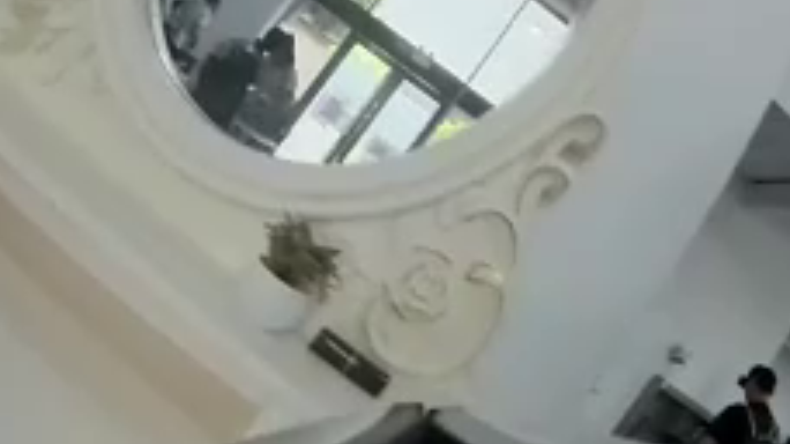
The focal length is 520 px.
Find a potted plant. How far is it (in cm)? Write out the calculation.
Position in the image: (296, 275)
Opposite edges: (250, 313), (314, 240)
Size in pixels = √((314 - 250)² + (313 - 240)²) = 97 px
Actual size ≈ 7.6 cm
Distance = focal length · actual size / size in pixels = 520 · 7.6 / 97 = 40.7 cm
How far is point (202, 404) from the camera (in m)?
0.400
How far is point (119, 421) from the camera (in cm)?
31.2
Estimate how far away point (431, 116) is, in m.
0.512
